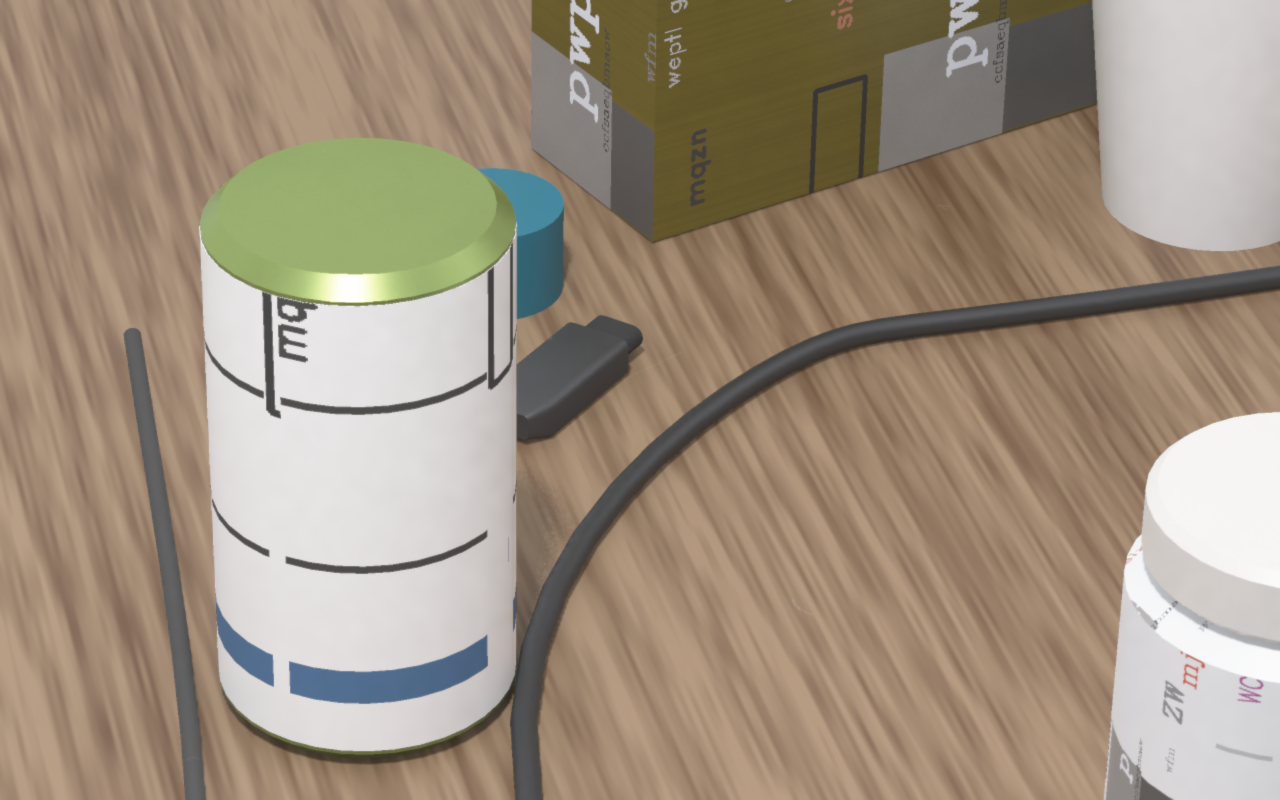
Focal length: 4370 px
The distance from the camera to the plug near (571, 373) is 1068 millimetres.
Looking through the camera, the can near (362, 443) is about 904 millimetres away.
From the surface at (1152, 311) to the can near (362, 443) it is 287 millimetres.
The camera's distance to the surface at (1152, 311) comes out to 1118 millimetres.
